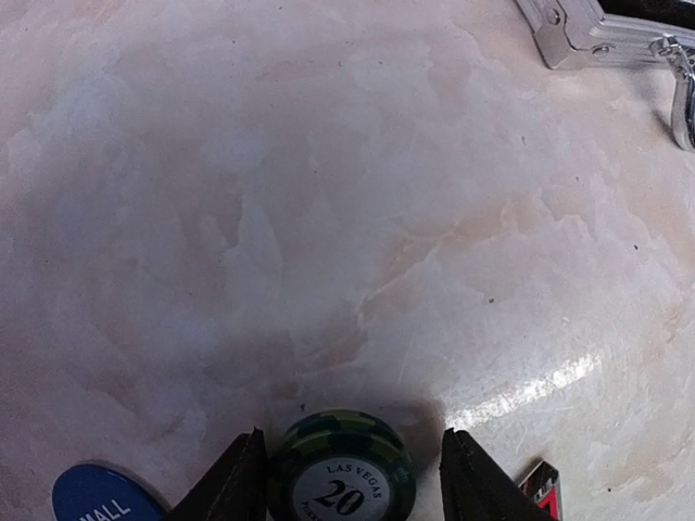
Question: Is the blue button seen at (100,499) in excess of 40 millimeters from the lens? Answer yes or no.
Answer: Yes.

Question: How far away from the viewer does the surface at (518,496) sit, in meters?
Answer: 0.059 meters.

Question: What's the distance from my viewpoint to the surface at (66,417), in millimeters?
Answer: 92 millimeters.

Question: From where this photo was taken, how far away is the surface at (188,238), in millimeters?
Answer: 98 millimeters.

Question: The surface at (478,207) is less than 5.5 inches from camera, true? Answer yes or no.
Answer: Yes.

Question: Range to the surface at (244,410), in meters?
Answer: 0.097 meters.

